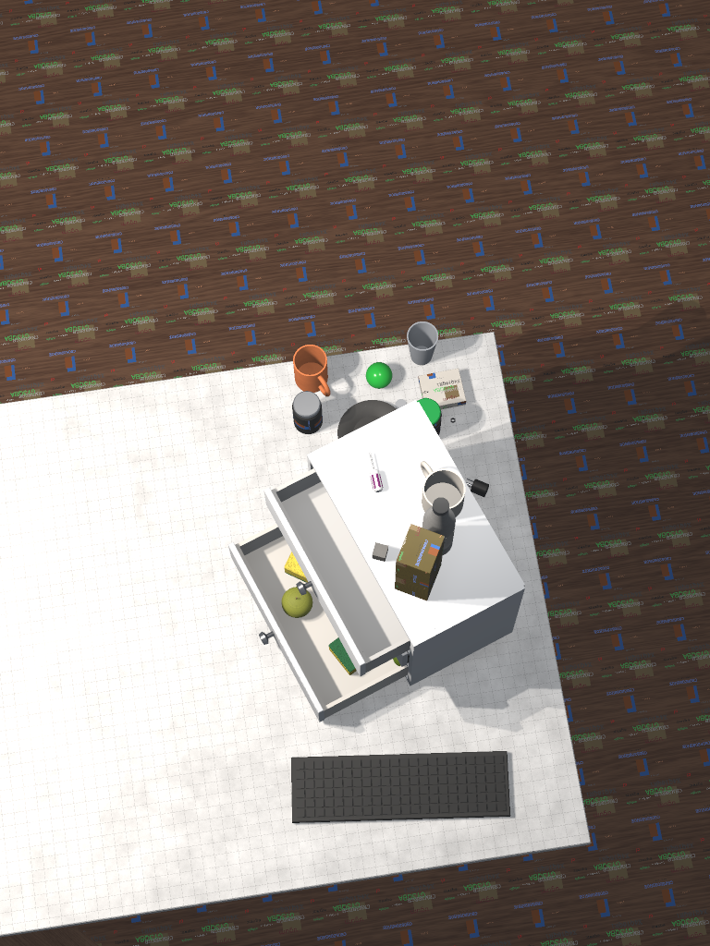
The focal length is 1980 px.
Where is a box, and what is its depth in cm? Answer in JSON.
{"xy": [443, 388], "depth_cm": 420.5}
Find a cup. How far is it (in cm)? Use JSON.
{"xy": [422, 342], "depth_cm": 424.4}
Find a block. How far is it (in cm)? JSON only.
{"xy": [380, 551], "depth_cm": 373.1}
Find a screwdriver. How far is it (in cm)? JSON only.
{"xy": [375, 479], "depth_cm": 378.3}
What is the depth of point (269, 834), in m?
3.940
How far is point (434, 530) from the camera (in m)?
3.613
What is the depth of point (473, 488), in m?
4.129
